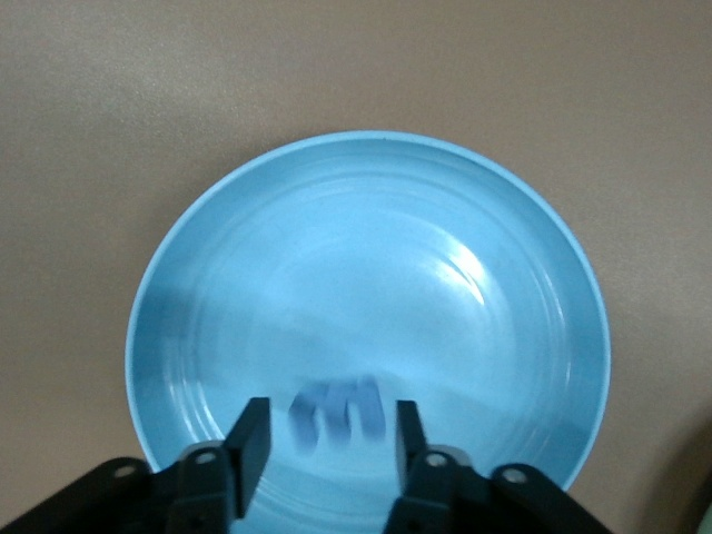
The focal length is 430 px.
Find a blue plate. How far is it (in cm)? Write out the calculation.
Pixel: (224, 256)
Opposite edges: (127, 388), (593, 275)
Apparent size = sqrt((593 - 127)**2 + (388 - 275)**2) = 480 px
Actual size ~ 18.7 cm
Depth = focal length * actual size / apparent size = 430 * 18.7 / 480 = 16.8 cm
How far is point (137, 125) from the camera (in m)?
0.18
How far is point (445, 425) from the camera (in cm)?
19.5
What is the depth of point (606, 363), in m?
0.17
